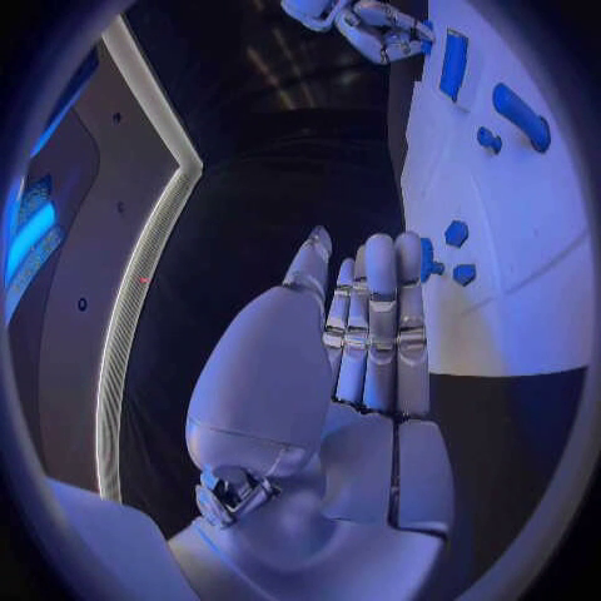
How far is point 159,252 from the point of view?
1.233m

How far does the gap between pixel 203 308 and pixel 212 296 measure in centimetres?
8.2

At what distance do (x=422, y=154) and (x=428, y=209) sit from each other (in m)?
0.086

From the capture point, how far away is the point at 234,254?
914 mm

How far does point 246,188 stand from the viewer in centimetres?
105.7

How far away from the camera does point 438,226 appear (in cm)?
17.7

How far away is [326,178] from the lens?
883 mm

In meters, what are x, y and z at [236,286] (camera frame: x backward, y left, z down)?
(-0.853, 0.349, -0.060)

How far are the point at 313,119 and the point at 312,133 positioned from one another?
93mm

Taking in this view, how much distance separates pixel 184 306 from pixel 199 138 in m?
1.359

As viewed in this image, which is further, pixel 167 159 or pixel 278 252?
pixel 167 159

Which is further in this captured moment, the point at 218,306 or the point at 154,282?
the point at 154,282

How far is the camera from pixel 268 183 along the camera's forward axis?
39.39 inches

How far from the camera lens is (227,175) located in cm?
119.3

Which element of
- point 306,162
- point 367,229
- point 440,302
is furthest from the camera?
point 306,162

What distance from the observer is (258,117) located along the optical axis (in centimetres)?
102.6

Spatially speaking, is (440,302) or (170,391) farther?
(170,391)

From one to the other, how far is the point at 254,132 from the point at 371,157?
960mm

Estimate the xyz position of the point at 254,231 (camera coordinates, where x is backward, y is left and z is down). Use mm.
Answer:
(-917, 271, -317)

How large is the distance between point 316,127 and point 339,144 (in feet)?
0.805

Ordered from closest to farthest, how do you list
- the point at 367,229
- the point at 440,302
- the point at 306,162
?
1. the point at 440,302
2. the point at 367,229
3. the point at 306,162

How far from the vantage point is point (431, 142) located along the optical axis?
16.6 centimetres

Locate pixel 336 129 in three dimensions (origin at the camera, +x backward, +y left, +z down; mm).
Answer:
(-966, -241, -975)
